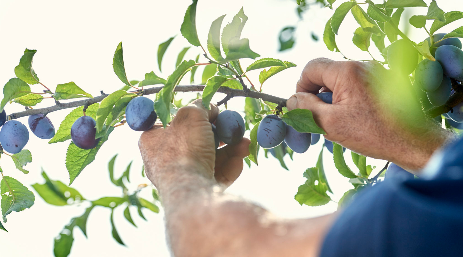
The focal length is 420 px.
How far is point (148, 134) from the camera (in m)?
0.52
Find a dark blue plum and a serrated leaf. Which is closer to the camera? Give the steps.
Dark blue plum: pixel (230, 127), depth ≈ 51.7 cm
Serrated leaf: pixel (169, 91), depth ≈ 44.2 cm
Depths: 44.2 < 51.7
Closer: serrated leaf
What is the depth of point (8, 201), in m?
0.62
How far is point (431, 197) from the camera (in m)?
0.27
